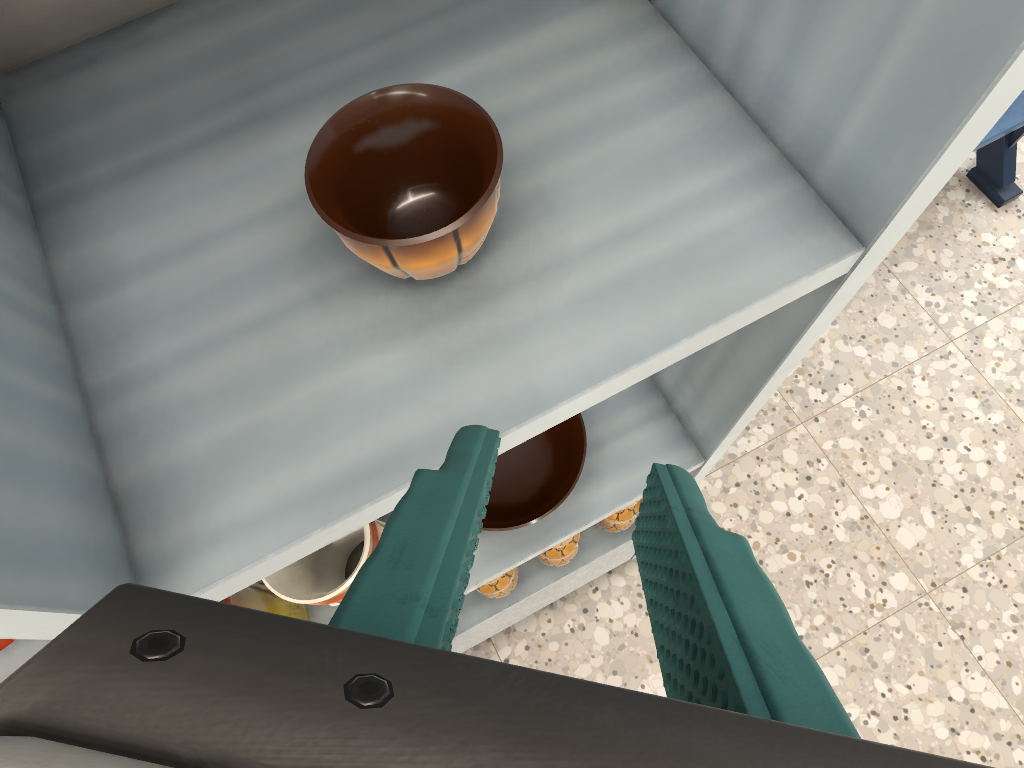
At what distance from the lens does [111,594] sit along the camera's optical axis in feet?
0.231

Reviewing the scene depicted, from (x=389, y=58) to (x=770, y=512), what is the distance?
1333 millimetres

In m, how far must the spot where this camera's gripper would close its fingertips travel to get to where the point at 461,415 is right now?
0.128

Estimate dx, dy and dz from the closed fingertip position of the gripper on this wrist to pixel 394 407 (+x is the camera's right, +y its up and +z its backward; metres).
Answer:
(-0.069, 0.017, -0.125)

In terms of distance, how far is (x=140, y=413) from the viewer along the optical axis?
31.6cm

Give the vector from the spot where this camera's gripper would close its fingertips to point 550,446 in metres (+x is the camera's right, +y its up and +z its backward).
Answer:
(0.024, -0.036, -0.504)

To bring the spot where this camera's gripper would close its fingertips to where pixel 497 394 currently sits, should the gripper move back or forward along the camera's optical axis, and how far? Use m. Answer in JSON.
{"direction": "forward", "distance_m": 0.124}

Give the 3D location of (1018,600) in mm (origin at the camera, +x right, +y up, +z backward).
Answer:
(1029, -440, -1364)

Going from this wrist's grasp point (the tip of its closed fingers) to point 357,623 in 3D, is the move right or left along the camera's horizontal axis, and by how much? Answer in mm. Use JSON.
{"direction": "left", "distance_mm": 36}

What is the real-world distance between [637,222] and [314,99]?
0.647 ft

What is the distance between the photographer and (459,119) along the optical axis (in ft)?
0.983

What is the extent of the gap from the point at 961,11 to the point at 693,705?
0.256 m

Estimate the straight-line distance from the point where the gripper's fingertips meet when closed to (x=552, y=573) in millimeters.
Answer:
889

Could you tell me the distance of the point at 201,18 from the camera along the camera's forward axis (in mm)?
410

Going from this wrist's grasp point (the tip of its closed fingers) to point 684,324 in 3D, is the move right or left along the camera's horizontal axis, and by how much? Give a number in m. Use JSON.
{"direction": "right", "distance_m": 0.065}

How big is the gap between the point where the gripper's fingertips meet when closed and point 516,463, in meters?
0.508

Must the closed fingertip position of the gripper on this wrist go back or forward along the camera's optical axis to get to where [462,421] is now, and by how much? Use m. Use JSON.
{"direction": "forward", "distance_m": 0.120}

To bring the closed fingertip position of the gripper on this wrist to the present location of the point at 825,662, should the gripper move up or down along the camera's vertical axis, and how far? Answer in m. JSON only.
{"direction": "down", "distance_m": 0.531}

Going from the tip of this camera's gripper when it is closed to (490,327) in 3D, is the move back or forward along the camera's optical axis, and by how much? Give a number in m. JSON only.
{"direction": "forward", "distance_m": 0.136}

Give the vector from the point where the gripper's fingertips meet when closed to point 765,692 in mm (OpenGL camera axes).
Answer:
(20, -15, 91)
